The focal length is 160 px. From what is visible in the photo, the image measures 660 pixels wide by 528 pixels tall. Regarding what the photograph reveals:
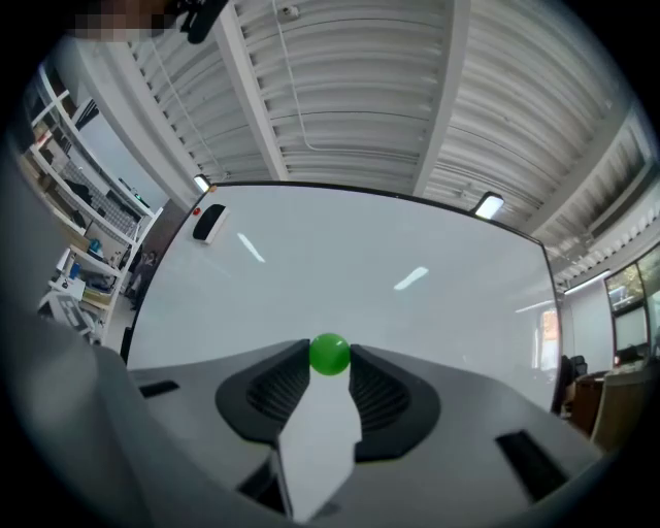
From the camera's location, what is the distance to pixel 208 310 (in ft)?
0.882

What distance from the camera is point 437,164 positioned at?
3.868ft

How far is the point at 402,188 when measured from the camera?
1.554 m

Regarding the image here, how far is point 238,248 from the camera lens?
0.329 m

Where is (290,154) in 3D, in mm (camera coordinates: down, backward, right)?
(-1219, -1537, -438)

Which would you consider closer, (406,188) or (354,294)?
(354,294)

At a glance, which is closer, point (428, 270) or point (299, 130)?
point (428, 270)

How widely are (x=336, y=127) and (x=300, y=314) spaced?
1615mm

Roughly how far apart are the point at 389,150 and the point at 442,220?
4.432ft

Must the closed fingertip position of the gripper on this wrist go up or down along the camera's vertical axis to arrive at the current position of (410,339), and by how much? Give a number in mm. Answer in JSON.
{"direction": "down", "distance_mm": 77}

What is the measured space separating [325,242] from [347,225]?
63 millimetres

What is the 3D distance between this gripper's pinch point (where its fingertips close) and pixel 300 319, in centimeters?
16.0

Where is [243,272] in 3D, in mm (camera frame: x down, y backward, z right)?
(23, -300, -177)

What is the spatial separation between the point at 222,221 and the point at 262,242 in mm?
157

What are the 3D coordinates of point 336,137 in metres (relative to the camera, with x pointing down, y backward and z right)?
(-1.189, -1.264, 0.074)

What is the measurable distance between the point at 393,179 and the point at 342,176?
0.567 metres

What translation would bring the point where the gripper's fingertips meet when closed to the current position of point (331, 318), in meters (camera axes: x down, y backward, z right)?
(0.042, -0.146, 0.011)

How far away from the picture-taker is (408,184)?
1484 mm

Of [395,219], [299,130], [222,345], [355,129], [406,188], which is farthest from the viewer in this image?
[406,188]

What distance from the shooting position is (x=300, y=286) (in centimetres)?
28.0

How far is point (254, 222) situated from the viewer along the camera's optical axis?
1.175 feet

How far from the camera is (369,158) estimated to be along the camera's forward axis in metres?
1.370

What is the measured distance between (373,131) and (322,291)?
5.040ft

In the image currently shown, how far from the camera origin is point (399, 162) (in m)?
1.309

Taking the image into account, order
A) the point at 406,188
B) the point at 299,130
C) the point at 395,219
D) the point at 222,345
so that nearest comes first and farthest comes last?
1. the point at 222,345
2. the point at 395,219
3. the point at 299,130
4. the point at 406,188

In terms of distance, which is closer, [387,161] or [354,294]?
[354,294]

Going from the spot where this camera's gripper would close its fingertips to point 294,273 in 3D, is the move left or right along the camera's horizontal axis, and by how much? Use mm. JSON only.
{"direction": "left", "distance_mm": 59}
